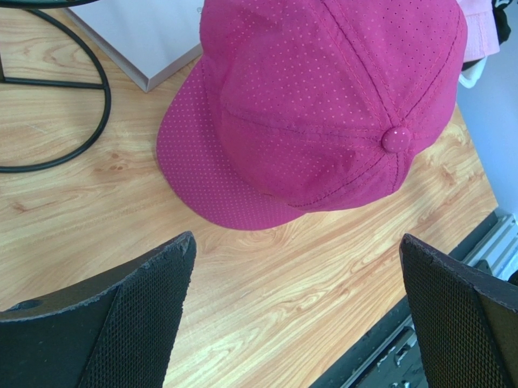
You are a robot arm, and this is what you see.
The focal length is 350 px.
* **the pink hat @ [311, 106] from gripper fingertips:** 7 cm
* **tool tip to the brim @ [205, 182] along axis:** 11 cm
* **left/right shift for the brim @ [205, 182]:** 8 cm to the left
